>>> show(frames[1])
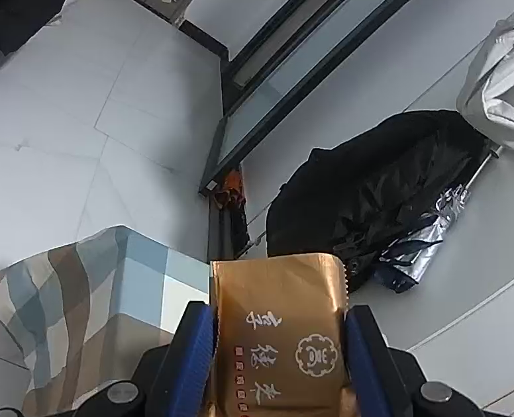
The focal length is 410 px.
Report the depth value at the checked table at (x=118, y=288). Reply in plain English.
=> Depth: 0.335 m.
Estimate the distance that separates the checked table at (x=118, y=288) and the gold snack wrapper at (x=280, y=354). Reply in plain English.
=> Close to 0.260 m.
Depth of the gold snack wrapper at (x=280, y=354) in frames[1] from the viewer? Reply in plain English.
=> About 0.110 m from the camera.
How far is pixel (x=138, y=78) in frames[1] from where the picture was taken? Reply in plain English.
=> Estimated at 1.524 m.
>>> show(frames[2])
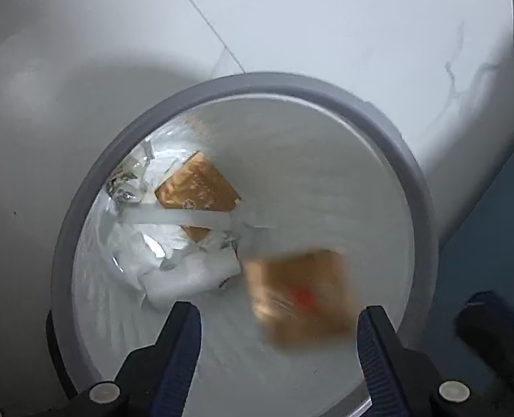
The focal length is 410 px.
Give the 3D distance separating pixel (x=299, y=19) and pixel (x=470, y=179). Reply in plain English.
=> Straight line: 0.335 m.
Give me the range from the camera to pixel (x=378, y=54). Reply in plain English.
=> It's about 0.473 m away.
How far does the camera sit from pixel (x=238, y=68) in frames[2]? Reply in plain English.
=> Its depth is about 0.410 m.
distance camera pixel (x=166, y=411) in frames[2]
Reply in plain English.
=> That's 0.077 m.
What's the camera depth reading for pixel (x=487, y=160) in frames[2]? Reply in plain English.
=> The depth is 0.553 m.
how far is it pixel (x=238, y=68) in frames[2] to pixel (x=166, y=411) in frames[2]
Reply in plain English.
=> Estimated: 0.382 m.
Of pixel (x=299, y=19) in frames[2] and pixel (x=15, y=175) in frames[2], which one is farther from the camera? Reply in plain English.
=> Pixel (x=299, y=19) in frames[2], by depth.
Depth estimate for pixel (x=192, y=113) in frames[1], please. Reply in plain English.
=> Approximately 1.634 m.
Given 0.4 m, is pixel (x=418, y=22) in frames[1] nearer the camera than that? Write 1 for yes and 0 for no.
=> 0
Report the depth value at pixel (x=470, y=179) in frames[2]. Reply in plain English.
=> Estimated at 0.541 m.
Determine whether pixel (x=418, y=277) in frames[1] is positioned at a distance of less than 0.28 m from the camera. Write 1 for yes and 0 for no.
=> 0
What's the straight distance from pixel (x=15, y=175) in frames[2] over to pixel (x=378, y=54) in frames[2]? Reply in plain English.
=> Around 0.433 m, point to point.
